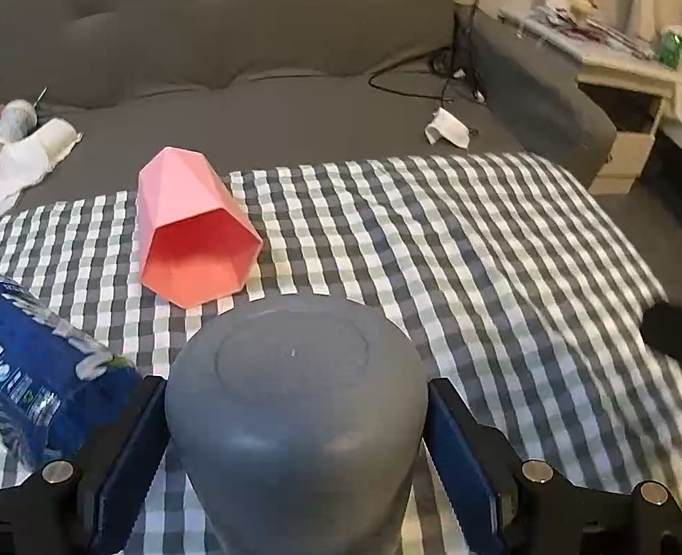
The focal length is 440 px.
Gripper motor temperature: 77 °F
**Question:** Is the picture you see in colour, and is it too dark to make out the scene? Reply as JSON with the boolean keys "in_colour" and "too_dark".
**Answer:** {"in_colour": true, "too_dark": false}

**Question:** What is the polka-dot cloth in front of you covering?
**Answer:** The cloth is checked, not polka-dot.

**Question:** Need the closer of the checked table seen at (490, 240) and the grey cup seen at (294, 447) to the camera.
**Answer:** The grey cup.

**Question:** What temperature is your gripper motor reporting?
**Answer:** My gripper motor is reporting 77 °F.

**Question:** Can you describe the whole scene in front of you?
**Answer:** My gripper is holding a grey, rounded container above a surface covered with a checked cloth. A pink faceted cup lies on its side on the cloth, and a blue package is at the left. Behind them is a grey sofa with a cable and some white items on it, with a pale side table at the upper right.

**Question:** Tell me the distance from the viewpoint to the surface at (125, 333). Give it in millimeters.
**Answer:** Roughly 228 mm.

